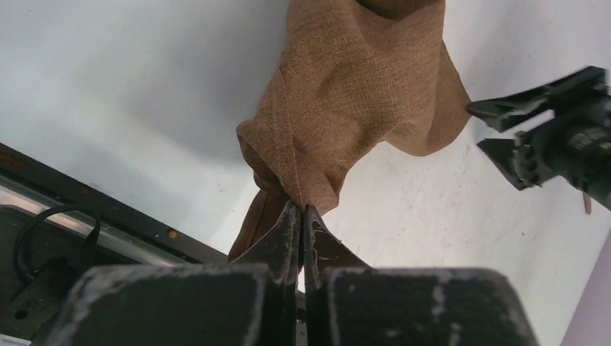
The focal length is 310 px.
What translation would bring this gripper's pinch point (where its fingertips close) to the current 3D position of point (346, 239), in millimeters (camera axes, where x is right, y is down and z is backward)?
(46, 54, -193)

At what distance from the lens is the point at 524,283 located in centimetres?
56.8

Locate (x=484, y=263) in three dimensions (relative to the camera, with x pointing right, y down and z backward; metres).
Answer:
(0.283, 0.142, -0.490)

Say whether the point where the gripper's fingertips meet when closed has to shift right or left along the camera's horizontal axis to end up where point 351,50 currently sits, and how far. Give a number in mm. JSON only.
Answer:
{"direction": "right", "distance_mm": 29}

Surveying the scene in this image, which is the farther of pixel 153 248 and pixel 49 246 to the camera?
pixel 153 248

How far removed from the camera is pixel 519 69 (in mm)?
453

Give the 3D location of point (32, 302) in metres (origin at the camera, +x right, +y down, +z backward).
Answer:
(-0.185, 0.086, -0.207)

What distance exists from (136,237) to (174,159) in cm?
6.7

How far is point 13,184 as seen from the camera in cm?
19.7

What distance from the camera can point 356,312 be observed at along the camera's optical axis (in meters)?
0.03

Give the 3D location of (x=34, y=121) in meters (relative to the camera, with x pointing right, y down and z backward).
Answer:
(-0.177, -0.034, -0.198)

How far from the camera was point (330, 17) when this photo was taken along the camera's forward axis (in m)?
0.19

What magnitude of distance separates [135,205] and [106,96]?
8.1 centimetres

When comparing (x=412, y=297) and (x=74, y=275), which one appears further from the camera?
(x=74, y=275)

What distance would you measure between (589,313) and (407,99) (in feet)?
2.85

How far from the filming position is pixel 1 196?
194mm

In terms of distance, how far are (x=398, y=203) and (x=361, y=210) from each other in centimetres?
5.6

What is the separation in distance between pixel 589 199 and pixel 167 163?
0.80 meters

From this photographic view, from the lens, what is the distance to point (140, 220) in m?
0.24

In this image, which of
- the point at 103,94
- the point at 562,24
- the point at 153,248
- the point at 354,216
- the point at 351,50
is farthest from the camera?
the point at 562,24

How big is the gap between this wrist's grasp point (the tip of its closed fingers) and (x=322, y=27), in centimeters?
11.8

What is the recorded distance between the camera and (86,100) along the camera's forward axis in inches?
8.27

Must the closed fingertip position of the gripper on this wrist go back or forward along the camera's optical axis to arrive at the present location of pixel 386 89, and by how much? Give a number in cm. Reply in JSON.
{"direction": "forward", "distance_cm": 5.0}

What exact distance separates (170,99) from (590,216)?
0.85 metres

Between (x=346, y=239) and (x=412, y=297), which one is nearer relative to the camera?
(x=412, y=297)

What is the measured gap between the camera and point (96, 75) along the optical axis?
0.690 ft

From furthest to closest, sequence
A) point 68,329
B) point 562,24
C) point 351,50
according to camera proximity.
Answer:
point 562,24 > point 351,50 > point 68,329
